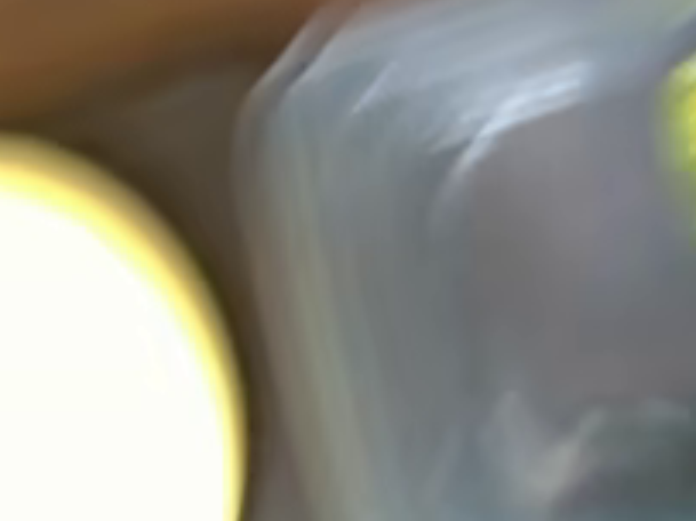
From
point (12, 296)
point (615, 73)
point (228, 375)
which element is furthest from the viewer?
point (12, 296)

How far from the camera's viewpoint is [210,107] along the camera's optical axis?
349 mm

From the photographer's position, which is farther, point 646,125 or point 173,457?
point 173,457

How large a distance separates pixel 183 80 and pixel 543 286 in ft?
0.43

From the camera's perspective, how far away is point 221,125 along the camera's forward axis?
0.35m

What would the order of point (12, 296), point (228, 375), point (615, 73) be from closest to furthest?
1. point (615, 73)
2. point (228, 375)
3. point (12, 296)

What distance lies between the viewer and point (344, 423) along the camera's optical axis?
33.7 centimetres

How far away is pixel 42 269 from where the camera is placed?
35.9 cm

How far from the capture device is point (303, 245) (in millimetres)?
337

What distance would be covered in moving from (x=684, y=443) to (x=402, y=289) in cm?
8.9

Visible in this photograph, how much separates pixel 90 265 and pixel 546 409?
0.15 m

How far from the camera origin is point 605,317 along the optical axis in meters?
0.31

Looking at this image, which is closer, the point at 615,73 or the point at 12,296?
the point at 615,73

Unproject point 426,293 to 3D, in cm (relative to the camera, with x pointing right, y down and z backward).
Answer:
(2.3, 0.9, -32.4)

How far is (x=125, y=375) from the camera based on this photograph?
34.9 centimetres

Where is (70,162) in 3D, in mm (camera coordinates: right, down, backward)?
(-91, -32, -364)

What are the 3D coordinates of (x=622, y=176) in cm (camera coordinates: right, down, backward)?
(7.5, -2.3, -30.6)

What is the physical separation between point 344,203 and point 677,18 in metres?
0.11

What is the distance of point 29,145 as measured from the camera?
369mm

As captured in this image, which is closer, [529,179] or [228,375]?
[529,179]

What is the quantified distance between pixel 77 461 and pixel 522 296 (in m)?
0.15

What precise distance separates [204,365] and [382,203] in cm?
7.2

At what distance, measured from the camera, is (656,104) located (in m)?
0.30
